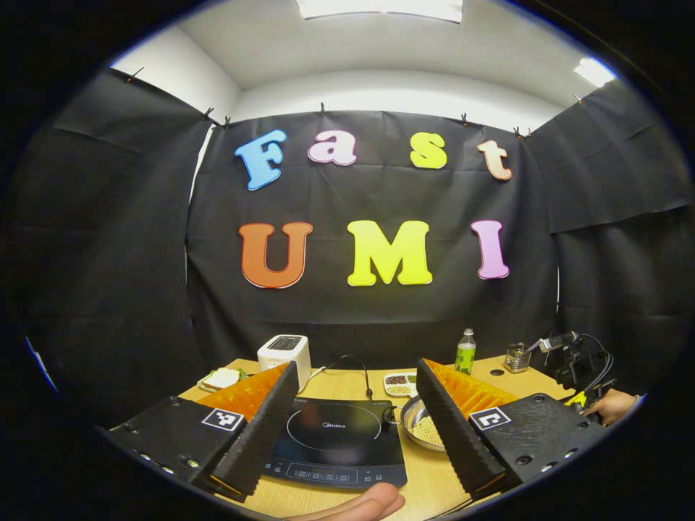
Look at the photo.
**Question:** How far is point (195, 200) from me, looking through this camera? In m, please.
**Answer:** Approximately 0.895 meters.

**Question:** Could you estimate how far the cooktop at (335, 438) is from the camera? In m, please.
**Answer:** Approximately 0.319 meters.

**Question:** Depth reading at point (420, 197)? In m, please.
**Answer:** Approximately 0.929 meters.

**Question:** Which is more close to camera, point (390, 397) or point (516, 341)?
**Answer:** Point (390, 397).

